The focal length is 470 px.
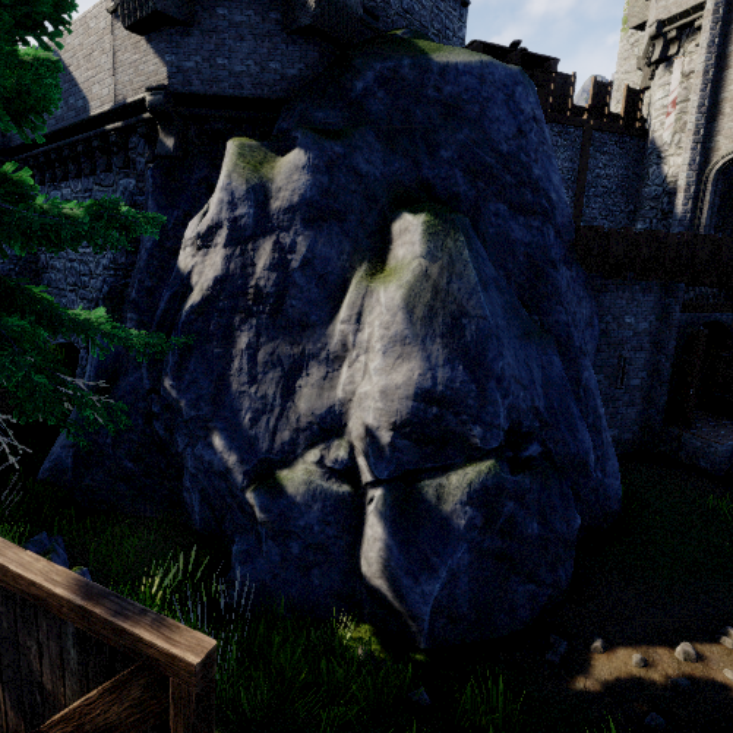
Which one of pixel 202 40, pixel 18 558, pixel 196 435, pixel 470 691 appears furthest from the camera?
pixel 202 40

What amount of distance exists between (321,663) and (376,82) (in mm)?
10274

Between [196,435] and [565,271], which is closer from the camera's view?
[196,435]

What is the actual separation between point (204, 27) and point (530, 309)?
8.90 metres

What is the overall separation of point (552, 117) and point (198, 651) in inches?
822

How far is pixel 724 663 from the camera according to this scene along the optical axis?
257 inches

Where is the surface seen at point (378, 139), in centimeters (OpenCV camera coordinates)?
(21, -450, 903)

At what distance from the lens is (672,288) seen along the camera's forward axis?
12.6 m

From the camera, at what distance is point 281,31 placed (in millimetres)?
9417

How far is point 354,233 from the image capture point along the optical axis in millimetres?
8225

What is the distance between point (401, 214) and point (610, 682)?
285 inches

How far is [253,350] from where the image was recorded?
766 centimetres

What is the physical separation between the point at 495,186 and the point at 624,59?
21.6m

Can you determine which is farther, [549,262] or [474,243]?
[549,262]

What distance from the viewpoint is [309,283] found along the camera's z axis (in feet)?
26.0

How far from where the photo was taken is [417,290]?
7.47 metres

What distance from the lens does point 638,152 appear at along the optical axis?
2033cm

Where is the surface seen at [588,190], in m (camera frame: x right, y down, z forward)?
(9.17, -7.37, 19.75)

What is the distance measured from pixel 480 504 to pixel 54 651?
5.25 metres

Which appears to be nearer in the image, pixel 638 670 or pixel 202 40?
pixel 638 670

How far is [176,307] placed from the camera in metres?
8.09

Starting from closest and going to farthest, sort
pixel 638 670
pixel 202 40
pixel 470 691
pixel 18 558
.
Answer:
pixel 18 558
pixel 470 691
pixel 638 670
pixel 202 40

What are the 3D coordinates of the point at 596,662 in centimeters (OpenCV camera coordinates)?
(292, 378, 650)
